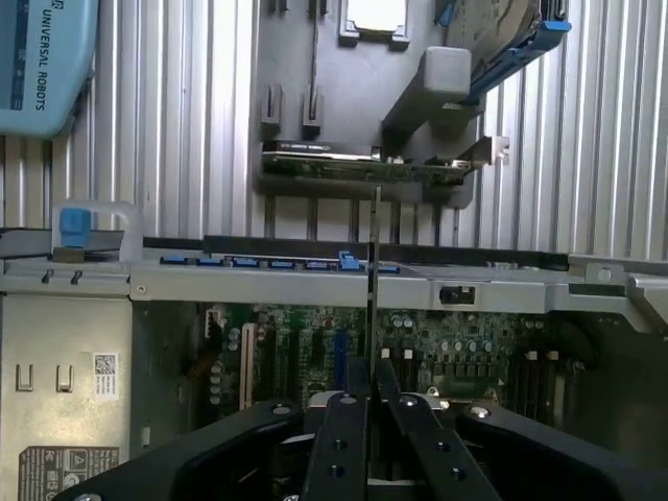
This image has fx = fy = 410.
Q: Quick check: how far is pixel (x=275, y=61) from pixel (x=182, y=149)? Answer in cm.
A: approx 11.7 centimetres
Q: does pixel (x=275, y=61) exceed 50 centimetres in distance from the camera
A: No
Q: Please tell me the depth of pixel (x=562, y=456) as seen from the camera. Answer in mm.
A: I'd say 84 millimetres.
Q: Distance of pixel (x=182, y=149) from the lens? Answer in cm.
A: Maybe 37.6 centimetres.
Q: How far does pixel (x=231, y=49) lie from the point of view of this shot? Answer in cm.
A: Its depth is about 37.7 centimetres.
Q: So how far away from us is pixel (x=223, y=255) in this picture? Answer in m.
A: 0.363 metres from the camera.
